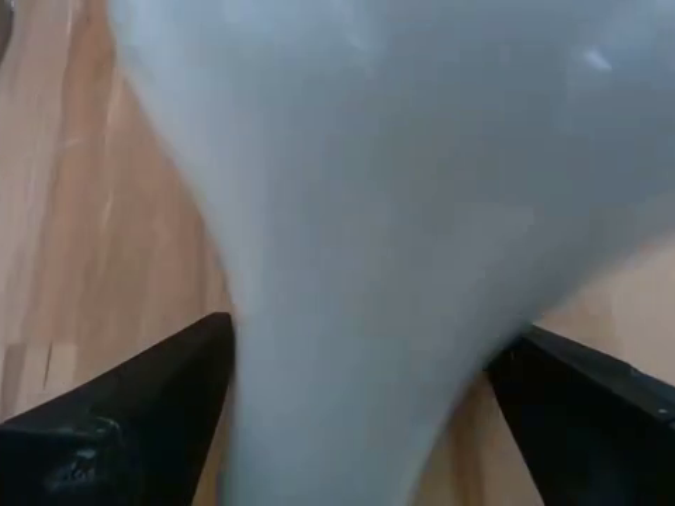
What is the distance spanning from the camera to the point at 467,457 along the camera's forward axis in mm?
96

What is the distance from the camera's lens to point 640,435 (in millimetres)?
64

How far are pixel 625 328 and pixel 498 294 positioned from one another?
0.093ft

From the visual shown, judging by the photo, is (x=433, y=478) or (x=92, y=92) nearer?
(x=433, y=478)

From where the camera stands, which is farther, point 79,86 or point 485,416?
point 79,86

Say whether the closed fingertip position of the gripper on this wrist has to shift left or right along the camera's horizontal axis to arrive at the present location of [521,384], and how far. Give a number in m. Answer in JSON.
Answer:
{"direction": "right", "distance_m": 0.030}

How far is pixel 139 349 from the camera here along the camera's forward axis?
0.102 meters

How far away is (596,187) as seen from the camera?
0.121m

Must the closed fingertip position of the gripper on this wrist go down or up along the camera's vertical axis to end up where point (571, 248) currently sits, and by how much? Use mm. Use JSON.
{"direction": "up", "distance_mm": 21}

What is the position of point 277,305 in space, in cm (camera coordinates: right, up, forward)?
(-1.4, -1.2, 10.5)

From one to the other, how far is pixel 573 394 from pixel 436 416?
31 millimetres

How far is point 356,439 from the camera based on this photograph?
9.6 cm

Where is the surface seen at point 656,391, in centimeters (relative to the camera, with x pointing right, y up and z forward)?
(4.8, -2.1, 6.9)

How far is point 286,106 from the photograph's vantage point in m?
0.125

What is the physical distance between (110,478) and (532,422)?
7.4cm

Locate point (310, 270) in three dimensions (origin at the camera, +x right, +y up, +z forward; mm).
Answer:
(-7, -4, 107)

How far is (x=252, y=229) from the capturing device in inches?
4.40

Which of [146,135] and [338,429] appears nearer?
[338,429]

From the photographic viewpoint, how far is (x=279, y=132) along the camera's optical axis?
4.81 inches

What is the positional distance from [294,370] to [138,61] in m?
0.098

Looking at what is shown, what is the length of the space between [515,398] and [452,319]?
0.021 meters

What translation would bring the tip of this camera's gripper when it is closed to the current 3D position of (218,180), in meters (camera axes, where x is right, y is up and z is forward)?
(-0.037, 0.039, 0.008)

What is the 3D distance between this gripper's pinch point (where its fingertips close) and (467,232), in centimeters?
3.6

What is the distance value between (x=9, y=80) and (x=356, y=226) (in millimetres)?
106

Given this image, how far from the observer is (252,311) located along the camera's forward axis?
0.105 metres
